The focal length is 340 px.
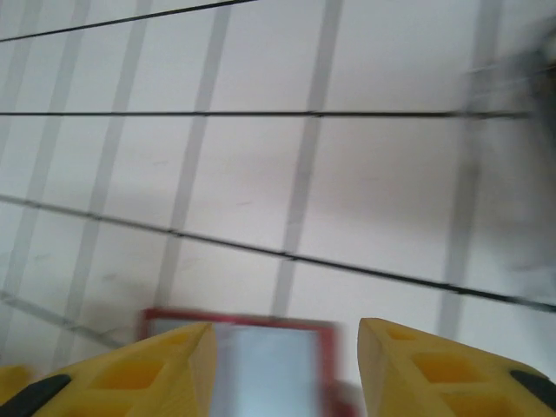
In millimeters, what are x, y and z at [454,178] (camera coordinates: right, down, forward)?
(102, -19, 196)

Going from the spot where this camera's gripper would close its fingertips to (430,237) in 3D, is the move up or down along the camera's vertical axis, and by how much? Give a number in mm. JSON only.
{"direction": "up", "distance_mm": 20}

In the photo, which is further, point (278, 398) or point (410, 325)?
point (278, 398)

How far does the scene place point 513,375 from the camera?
0.061 meters

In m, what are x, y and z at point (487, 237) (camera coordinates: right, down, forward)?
(0.114, 0.014, 0.184)

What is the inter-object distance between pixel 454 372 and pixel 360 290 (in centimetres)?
13.9

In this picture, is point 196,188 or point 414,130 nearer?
point 414,130

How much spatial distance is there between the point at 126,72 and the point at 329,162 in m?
0.231

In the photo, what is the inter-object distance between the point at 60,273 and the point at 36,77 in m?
0.237

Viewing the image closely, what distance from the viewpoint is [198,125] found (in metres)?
0.281

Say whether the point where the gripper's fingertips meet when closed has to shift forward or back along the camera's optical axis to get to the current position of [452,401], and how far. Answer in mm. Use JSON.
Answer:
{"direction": "back", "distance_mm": 37}

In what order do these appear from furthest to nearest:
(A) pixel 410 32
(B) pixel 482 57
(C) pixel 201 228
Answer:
1. (C) pixel 201 228
2. (A) pixel 410 32
3. (B) pixel 482 57

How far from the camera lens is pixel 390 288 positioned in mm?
201

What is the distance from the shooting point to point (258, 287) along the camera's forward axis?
236 mm

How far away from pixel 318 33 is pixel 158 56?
0.155 meters

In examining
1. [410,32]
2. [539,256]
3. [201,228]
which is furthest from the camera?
[201,228]

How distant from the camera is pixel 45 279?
0.329m

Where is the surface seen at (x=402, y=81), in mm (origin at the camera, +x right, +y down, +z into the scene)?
(80, -83, 217)

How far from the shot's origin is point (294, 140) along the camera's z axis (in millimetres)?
242

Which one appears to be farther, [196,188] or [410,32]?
[196,188]

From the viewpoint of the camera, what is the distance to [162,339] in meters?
0.079

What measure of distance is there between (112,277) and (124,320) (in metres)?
0.039

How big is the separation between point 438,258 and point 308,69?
0.156 meters

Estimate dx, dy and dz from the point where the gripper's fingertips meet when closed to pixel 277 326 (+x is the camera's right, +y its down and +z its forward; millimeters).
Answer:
(-2, 41, 132)

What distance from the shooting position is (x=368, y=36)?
0.232 meters

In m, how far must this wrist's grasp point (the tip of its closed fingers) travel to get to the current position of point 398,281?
0.127

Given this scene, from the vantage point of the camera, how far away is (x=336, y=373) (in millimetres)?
204
